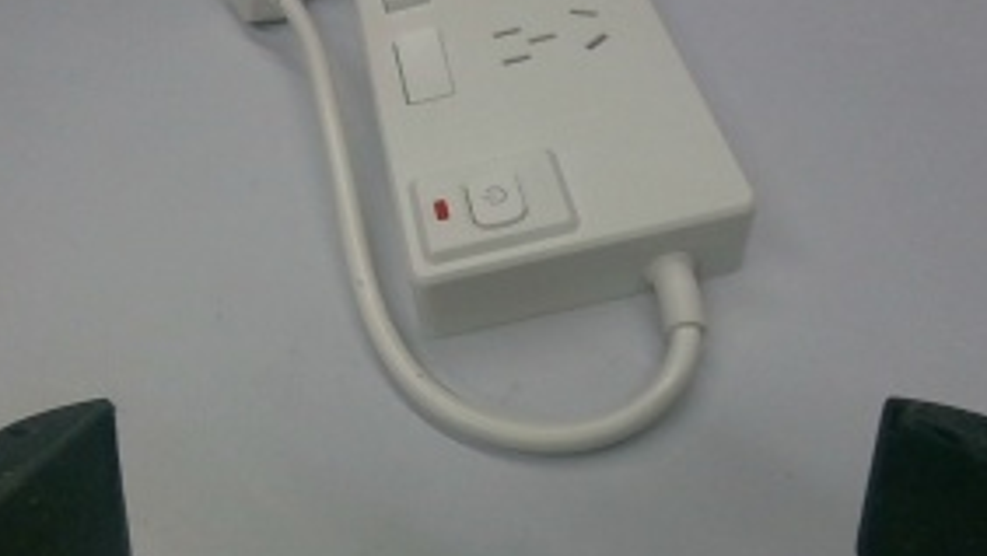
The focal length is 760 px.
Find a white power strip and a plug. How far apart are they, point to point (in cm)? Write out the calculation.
White power strip: pixel (565, 176), depth ≈ 19.2 cm
Plug: pixel (253, 5), depth ≈ 27.4 cm
Difference in the image plane ≈ 12.8 cm
Depth difference = 27.4 - 19.2 = 8.2 cm
Total distance = √(difference in the image plane² + depth difference²) = √(12.8² + 8.2²) = 15.2 cm
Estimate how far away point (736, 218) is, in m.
0.18
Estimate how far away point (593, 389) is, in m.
0.19
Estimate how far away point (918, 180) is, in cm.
20.4
